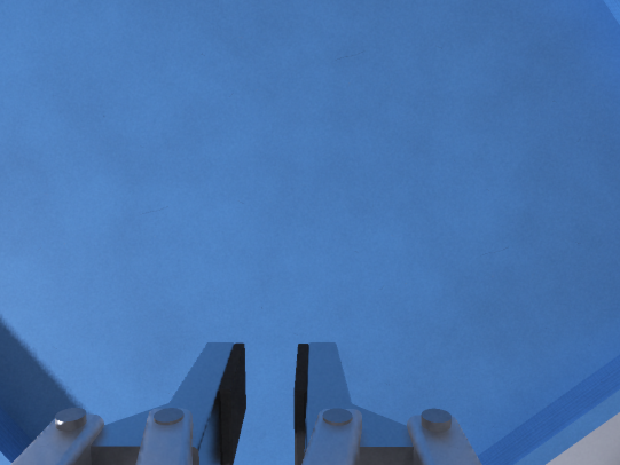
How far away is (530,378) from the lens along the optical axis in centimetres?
25.9

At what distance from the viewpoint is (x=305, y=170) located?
0.243m

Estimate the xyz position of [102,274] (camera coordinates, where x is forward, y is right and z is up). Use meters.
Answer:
(0.248, -0.079, -0.016)

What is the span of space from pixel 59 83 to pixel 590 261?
0.212 meters

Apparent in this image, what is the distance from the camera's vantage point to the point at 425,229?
0.248 meters

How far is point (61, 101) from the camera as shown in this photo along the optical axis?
23.6 cm

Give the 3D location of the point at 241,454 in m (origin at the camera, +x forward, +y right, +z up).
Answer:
(0.262, -0.028, -0.090)

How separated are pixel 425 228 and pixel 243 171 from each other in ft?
0.239

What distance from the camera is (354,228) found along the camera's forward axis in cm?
24.7

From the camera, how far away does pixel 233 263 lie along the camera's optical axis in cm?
24.8

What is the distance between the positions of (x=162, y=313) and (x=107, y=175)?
0.185 feet

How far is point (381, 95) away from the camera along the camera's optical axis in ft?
0.783

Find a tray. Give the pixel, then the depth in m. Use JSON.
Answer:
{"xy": [283, 189], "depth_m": 0.244}

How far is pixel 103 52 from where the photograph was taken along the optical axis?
0.234 m

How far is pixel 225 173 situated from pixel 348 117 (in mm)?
51
